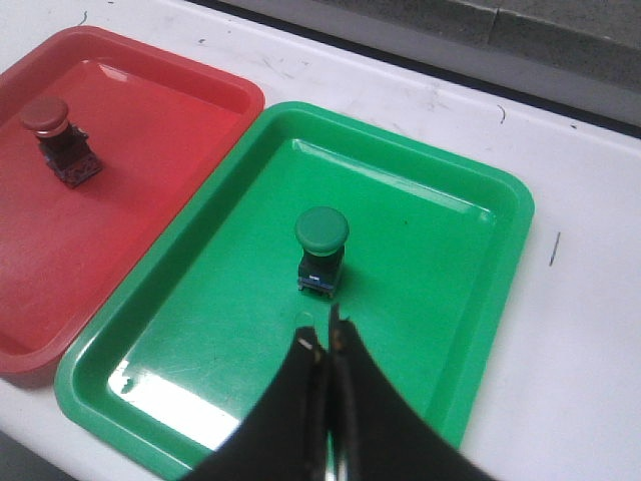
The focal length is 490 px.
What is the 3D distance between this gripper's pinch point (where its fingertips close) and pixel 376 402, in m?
0.038

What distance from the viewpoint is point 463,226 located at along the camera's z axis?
17.02 inches

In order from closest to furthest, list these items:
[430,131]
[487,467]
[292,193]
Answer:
[487,467] < [292,193] < [430,131]

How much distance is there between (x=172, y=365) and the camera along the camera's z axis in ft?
1.186

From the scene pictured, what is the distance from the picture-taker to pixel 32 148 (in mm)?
478

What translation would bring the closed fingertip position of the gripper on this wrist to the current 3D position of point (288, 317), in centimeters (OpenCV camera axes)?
(-2.5, 3.7, 26.8)

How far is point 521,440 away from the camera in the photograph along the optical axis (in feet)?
1.104

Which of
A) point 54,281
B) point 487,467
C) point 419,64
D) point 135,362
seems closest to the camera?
point 487,467

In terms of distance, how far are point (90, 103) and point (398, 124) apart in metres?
0.319

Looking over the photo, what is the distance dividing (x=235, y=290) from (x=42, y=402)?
6.02 inches

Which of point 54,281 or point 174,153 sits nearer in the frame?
point 54,281

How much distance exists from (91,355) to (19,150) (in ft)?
0.809

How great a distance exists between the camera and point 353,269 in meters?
0.409

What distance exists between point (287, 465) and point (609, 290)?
16.33 inches

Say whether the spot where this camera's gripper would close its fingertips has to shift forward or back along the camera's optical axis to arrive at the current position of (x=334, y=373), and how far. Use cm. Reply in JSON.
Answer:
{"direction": "back", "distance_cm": 2.4}

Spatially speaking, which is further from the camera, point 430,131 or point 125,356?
point 430,131

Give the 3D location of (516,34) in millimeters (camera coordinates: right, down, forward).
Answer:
(185, -180, 463)

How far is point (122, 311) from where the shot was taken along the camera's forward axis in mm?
358

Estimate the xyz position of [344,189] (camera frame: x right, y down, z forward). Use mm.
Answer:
(25, -36, 456)

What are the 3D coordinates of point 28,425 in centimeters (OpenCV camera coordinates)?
(-19.6, 13.3, 33.7)

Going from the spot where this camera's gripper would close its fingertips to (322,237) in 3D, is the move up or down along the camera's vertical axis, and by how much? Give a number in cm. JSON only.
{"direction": "up", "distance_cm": 2.6}

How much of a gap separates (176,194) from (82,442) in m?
0.192

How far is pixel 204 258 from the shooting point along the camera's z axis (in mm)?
412

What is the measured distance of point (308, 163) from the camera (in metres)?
0.472

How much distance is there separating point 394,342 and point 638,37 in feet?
1.121

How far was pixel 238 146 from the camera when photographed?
445 mm
